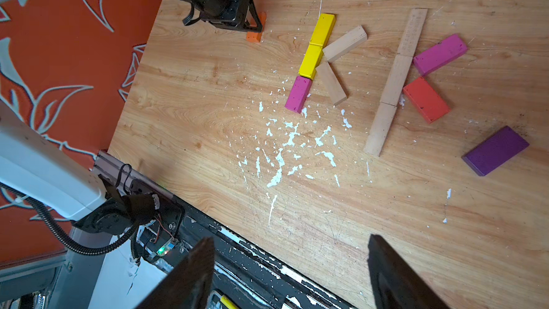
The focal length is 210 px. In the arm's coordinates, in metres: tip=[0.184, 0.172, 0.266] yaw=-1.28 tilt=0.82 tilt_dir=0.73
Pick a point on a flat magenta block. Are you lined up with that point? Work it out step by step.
Flat magenta block: pixel (440, 53)
Spot straight below the gripper: (362, 206)
Error right in the image ≈ 0.126 m
Error up in the image ≈ 0.202 m
Image right, in the arm's axes = (cos(yaw), sin(yaw)) = (cos(-1.28), sin(-1.28)) = (0.287, -0.958)
Image up, in the arm's axes = (-sin(yaw), cos(yaw)) = (0.958, 0.287)
Move = error right × image right + error up × image up = 0.126 × (0.287, -0.958) + 0.202 × (0.958, 0.287) = (0.230, -0.063) m
New position = tip + move = (0.184, 0.172) + (0.230, -0.063) = (0.414, 0.109) m
Length of the move = √(0.230² + (-0.063)²) = 0.238 m
Lined up (within 0.02 m)? 0.238 ≥ 0.02, so no
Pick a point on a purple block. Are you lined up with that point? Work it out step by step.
Purple block: pixel (494, 150)
Spot straight below the gripper: (362, 206)
Error right in the image ≈ 0.165 m
Error up in the image ≈ 0.069 m
Image right, in the arm's axes = (cos(yaw), sin(yaw)) = (cos(-1.28), sin(-1.28)) = (0.287, -0.958)
Image up, in the arm's axes = (-sin(yaw), cos(yaw)) = (0.958, 0.287)
Move = error right × image right + error up × image up = 0.165 × (0.287, -0.958) + 0.069 × (0.958, 0.287) = (0.113, -0.138) m
New position = tip + move = (0.184, 0.172) + (0.113, -0.138) = (0.297, 0.034) m
Length of the move = √(0.113² + (-0.138)²) = 0.178 m
Lined up (within 0.02 m)? 0.178 ≥ 0.02, so no
